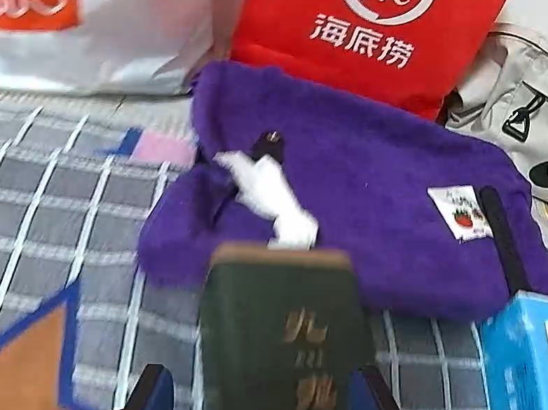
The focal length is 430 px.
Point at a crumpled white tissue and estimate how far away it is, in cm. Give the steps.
Position in the image: (269, 194)
Endpoints: (250, 209), (289, 184)
Size in pixels = √((289 − 250)² + (209 − 184)²) = 46 px
True size ≈ 3.3 cm
Depth = focal length × true size ÷ size in pixels = 430 × 3.3 ÷ 46 = 30.8 cm
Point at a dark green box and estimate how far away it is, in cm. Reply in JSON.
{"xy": [283, 376], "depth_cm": 18.3}
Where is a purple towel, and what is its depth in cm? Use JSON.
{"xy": [360, 194], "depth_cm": 35.6}
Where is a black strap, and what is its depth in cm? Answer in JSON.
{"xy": [504, 236], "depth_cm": 38.2}
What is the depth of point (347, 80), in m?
0.386
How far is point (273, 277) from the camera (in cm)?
21.2
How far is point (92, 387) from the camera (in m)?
0.208
